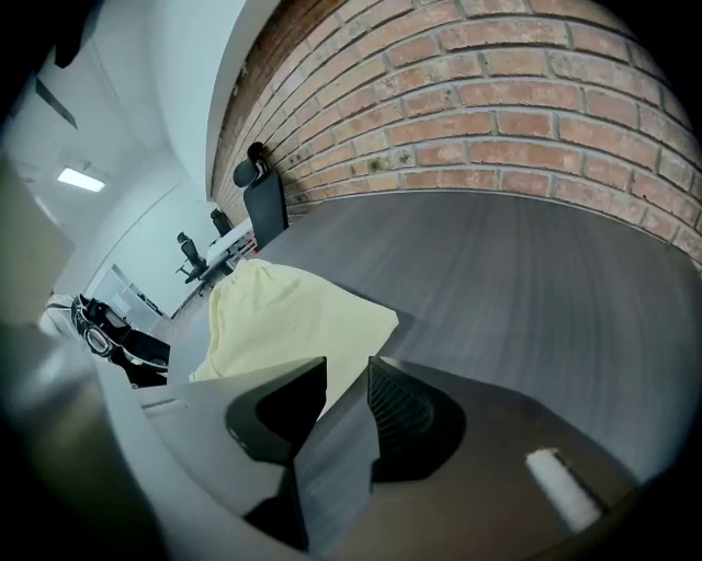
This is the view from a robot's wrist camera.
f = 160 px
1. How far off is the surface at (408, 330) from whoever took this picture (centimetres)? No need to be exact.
16 cm
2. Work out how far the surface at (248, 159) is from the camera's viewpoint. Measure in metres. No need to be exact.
0.55 m
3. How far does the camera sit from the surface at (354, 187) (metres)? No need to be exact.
0.53 m
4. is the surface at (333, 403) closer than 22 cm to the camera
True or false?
True
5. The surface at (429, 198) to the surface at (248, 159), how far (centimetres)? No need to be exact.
72 cm
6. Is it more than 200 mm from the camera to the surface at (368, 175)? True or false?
True
